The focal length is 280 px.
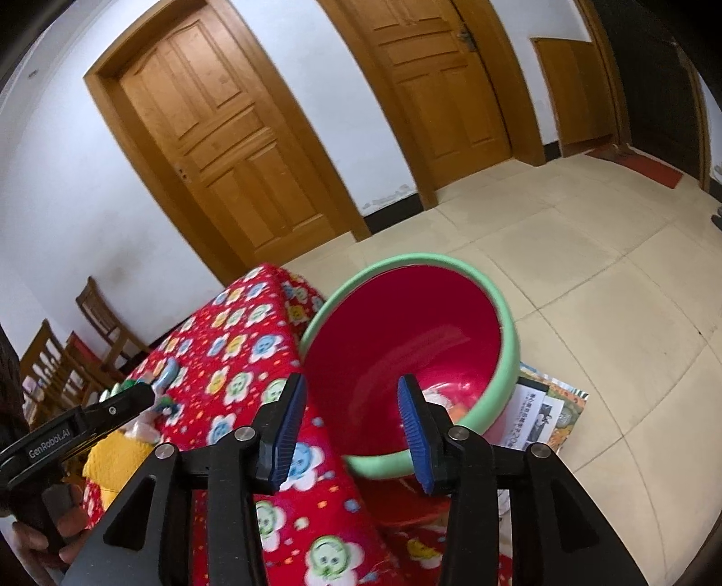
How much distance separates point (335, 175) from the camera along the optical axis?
1.359 m

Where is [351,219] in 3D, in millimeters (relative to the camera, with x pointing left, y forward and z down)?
(21, 1531, -504)

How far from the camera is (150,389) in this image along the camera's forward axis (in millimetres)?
154

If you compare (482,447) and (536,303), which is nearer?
(482,447)

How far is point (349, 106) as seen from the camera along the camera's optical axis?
1.125 metres

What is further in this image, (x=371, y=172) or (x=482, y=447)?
(x=371, y=172)

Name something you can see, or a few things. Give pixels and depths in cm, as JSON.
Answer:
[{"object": "red basin", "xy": [406, 333], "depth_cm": 39.8}]

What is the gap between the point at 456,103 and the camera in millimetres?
1328

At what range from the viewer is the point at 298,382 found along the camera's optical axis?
11.1 centimetres

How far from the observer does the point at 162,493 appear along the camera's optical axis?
0.046m

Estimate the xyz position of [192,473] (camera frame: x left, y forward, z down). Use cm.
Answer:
(4.7, 6.1, 4.8)

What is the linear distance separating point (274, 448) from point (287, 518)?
116mm

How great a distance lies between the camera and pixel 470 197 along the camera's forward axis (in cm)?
143.8

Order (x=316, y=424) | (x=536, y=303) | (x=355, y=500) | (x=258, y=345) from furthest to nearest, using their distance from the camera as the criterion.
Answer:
(x=536, y=303) → (x=258, y=345) → (x=316, y=424) → (x=355, y=500)

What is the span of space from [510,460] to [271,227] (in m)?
1.826

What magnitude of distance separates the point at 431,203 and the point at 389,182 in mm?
286

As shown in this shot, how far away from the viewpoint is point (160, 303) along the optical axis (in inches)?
65.99

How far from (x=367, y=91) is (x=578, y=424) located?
1582mm
